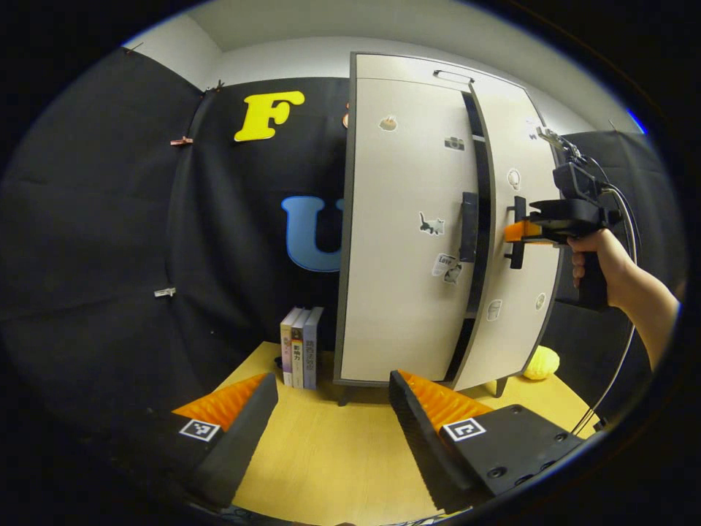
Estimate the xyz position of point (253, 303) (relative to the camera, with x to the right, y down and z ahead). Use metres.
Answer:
(-0.391, 0.188, 0.877)

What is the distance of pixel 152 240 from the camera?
648 millimetres

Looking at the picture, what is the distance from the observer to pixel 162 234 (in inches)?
27.30

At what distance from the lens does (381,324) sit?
468 mm

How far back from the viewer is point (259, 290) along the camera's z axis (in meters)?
0.869

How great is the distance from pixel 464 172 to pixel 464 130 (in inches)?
4.75

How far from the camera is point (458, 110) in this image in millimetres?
382

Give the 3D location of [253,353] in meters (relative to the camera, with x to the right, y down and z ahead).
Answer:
(-0.376, 0.405, 0.800)

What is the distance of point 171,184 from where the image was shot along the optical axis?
0.692 metres

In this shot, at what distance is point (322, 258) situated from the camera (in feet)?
2.819

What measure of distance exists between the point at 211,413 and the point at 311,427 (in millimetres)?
532

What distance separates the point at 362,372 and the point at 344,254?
0.317 m

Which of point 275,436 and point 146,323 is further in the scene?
point 146,323

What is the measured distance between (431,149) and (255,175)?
2.204ft

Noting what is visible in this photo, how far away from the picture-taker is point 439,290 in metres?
0.446

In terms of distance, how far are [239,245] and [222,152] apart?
465 millimetres

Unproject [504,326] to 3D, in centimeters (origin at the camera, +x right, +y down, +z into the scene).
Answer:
(35.5, 16.0, 43.2)

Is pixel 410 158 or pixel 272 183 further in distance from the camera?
pixel 272 183

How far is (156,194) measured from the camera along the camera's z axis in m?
0.629

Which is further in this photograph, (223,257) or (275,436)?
(223,257)

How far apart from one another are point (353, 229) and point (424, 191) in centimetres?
16.2
